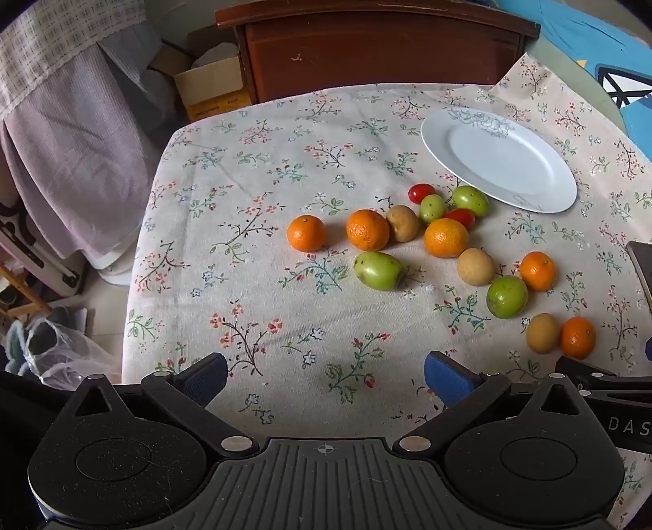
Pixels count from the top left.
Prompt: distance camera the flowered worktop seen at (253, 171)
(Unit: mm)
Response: Maybe 302 mm.

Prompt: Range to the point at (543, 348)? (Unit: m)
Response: 0.166 m.

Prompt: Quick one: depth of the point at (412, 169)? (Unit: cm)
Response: I'd say 29.0 cm.

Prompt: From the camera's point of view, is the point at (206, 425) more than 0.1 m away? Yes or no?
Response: no

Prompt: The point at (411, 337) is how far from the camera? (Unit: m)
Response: Depth: 0.195 m.

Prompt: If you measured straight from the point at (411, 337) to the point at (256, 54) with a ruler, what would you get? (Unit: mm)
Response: roughly 394 mm

